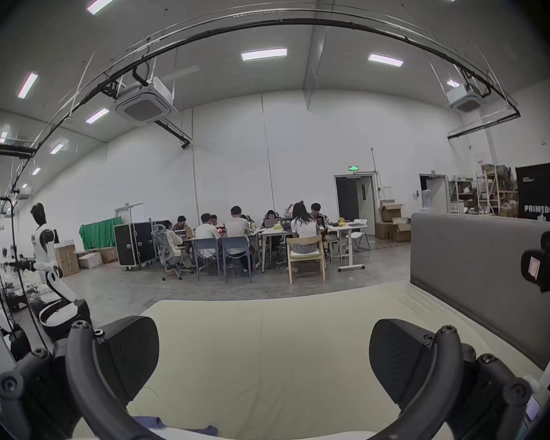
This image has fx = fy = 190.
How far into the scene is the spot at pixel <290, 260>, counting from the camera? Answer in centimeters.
285.3 cm
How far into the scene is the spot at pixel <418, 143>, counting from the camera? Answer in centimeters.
585.3 cm
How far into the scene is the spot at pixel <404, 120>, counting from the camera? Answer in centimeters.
580.9 cm
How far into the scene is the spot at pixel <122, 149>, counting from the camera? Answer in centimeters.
601.1 cm
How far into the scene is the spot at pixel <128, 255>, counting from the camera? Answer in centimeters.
400.5 cm
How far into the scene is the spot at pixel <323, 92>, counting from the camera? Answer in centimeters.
583.7 cm
